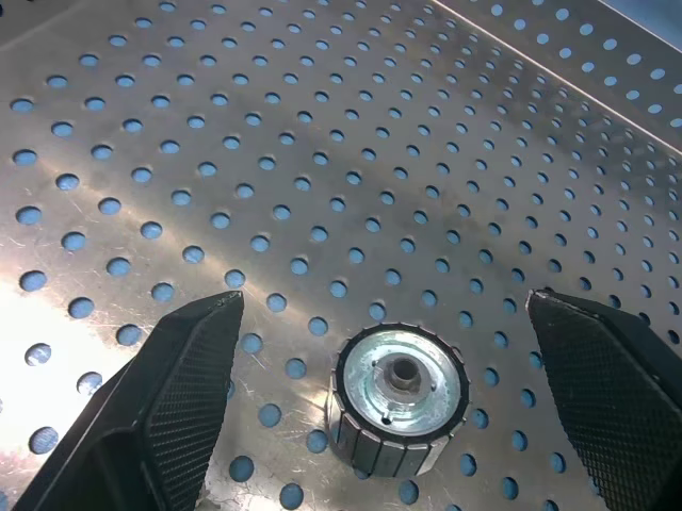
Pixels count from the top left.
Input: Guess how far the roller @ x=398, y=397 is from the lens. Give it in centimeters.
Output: 11.9 centimeters.
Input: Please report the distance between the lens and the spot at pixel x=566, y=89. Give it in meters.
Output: 0.280 meters.
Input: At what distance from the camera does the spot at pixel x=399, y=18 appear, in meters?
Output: 0.265 meters.
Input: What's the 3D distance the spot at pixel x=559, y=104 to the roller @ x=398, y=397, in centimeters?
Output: 24.2 centimeters.
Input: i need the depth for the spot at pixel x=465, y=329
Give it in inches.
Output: 6.8 inches.
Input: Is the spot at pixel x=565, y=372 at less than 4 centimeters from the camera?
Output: No.
